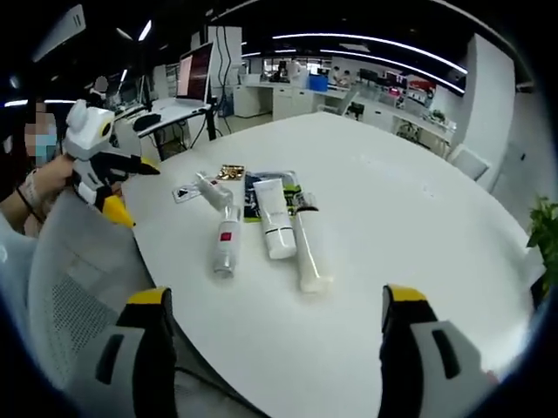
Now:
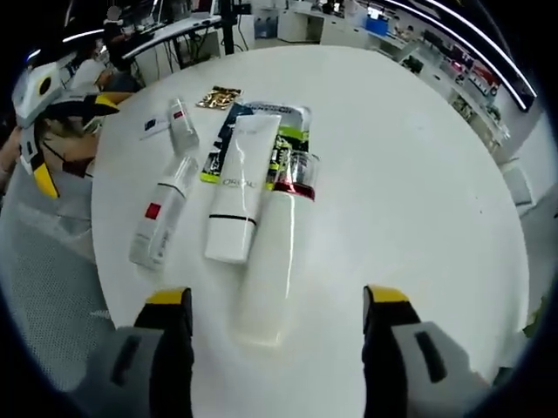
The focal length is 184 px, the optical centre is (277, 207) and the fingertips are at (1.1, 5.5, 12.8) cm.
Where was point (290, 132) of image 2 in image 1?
[289, 187]
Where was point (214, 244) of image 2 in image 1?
[276, 244]
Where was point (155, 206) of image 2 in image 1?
[226, 234]
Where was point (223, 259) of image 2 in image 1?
[284, 251]
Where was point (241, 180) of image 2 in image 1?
[278, 212]
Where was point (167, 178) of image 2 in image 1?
[228, 218]
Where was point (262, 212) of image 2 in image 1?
[296, 224]
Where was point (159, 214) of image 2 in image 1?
[232, 237]
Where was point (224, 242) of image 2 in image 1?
[283, 242]
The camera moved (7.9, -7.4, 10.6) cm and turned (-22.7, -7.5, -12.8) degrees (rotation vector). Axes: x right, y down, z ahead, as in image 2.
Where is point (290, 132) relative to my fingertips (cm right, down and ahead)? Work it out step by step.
Match in image 1: (289, 187)
Lens distortion: small
Without the rotation = (289, 187) rotated by (22.7, 7.5, 12.8) degrees = (331, 112)
Disparity in x = 331 − 290 = 41 px
Pixels from centre = 331 − 277 = 54 px
Depth = (focal length × move right − pixels from centre × move ahead) / disparity = (184 × 7.9 − 54 × 10.6) / 41 = (1453.6 − 572.4) / 41 = 881.2 / 41 = 21.5 cm
Right of the camera ≈ 1.7 cm
Down from the camera ≈ -9.3 cm
Offset = (right, down, depth) − fingertips = (1.7, -9.3, 21.5) − (1.1, 5.5, 12.8) = (0.6, -14.8, 8.7) cm
Would the fingertips close on that exact spot? no
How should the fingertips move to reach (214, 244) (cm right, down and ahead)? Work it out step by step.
Match in image 1: (276, 244)
Lens distortion: small
Without the rotation = (276, 244) rotated by (22.7, 7.5, 12.8) degrees = (300, 172)
Disparity in x = 300 − 214 = 86 px
Pixels from centre = 300 − 277 = 23 px
Depth = (focal length × move right − pixels from centre × move ahead) / disparity = (184 × 7.9 − 23 × 10.6) / 86 = (1453.6 − 243.8) / 86 = 1209.8 / 86 = 14.1 cm
Right of the camera ≈ -5.1 cm
Down from the camera ≈ 2.9 cm
Offset = (right, down, depth) − fingertips = (-5.1, 2.9, 14.1) − (1.1, 5.5, 12.8) = (-6.2, -2.6, 1.3) cm
Would the fingertips close on that exact spot? no
